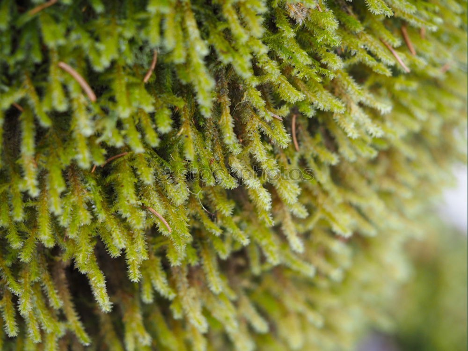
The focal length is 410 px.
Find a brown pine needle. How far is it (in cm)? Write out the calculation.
Position in the image: (78, 80)
Opposite edges: (61, 61), (95, 100)
Apparent span = √((95 - 61)² + (100 - 61)²) = 52 px
True span ≈ 1.4 cm
Distance = focal length · true span / apparent span = 410 · 1.4 / 52 = 11.0 cm
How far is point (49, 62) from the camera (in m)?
0.109
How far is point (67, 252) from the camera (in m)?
0.127
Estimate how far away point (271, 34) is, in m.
0.125
